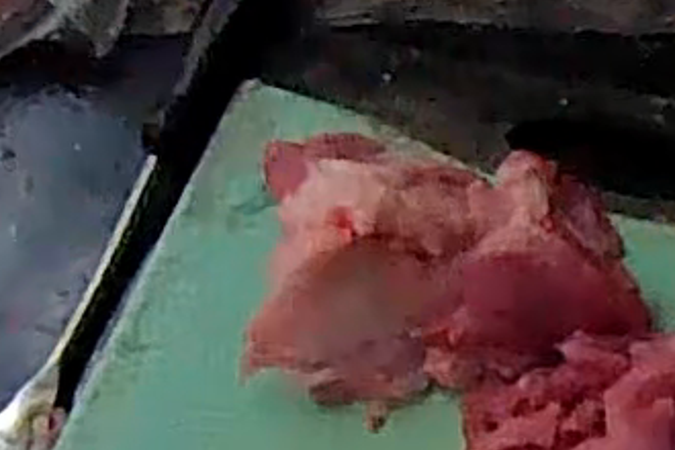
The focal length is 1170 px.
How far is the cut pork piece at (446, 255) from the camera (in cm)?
38.4
